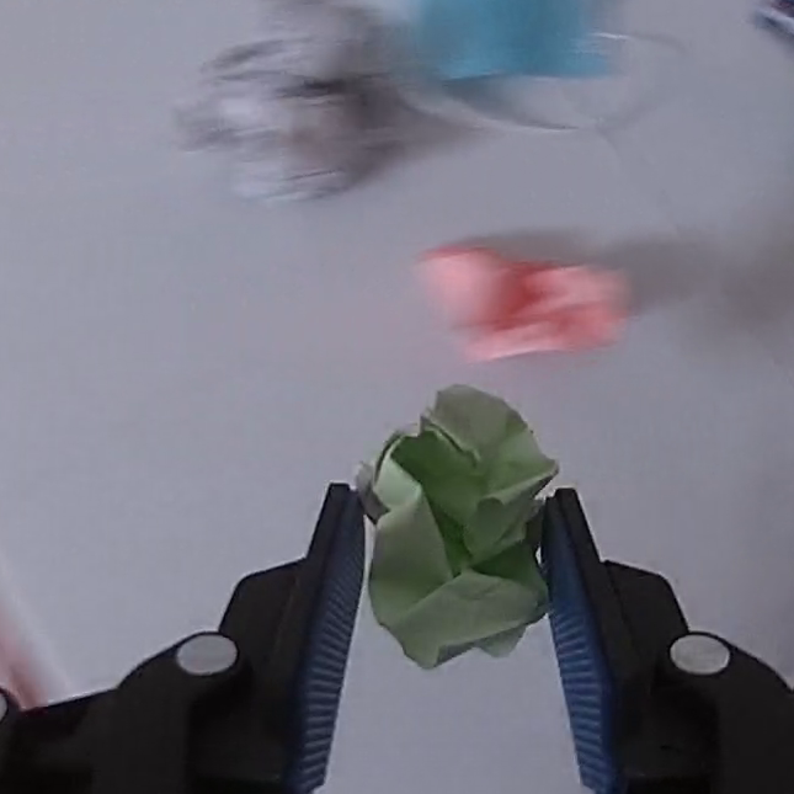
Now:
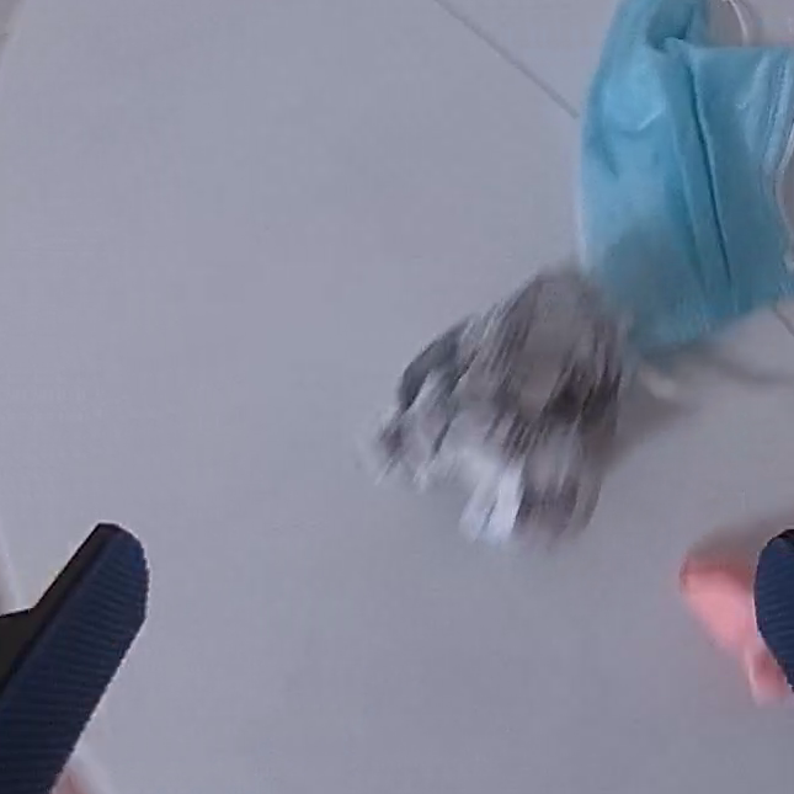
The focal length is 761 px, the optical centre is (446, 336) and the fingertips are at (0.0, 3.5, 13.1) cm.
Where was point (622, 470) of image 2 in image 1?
[401, 170]
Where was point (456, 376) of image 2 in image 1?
[245, 57]
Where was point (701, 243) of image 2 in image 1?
[493, 9]
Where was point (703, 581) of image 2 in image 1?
[444, 260]
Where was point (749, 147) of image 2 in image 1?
out of view
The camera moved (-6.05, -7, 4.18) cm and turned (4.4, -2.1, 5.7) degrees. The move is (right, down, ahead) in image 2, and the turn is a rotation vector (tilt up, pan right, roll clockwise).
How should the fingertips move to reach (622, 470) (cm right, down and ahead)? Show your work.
Match in image 1: (401, 170)
Lens distortion: small
Corrected for the turn = (401, 170) rotated by (-4.4, 2.1, -5.7) degrees = (416, 234)
Shift in y = 234 - 470 = -236 px
Pixels from centre = 234 - 336 = -102 px
Depth = (focal length × move down - pixels from centre × move ahead) / shift = (761 × (-7) - (-102) × 4.18) / (-236) = (-5327 - (-426.36)) / (-236) = -4900.64 / (-236) = 20.8 cm
Right of the camera ≈ 4.9 cm
Down from the camera ≈ 3.8 cm
Offset = (right, down, depth) - fingertips = (4.9, 3.8, 20.8) - (0.0, 3.5, 13.1) = (4.9, 0.3, 7.7) cm
Would the fingertips close on that exact spot? no
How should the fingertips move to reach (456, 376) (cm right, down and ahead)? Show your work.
Match in image 1: (245, 57)
Lens distortion: too large to triangulate
Depth by eye ≈ 18.0 cm
Right of the camera = (x - centre x) × depth / focal length = (456 - 446) × 18.0 / 761 = 0.2 cm
Down from the camera = (y - centre y) × depth / focal length = (376 - 336) × 18.0 / 761 = 0.9 cm
Offset = (right, down, depth) - fingertips = (0.2, 0.9, 18.0) - (0.0, 3.5, 13.1) = (0.2, -2.6, 4.9) cm
Would the fingertips close on that exact spot? no
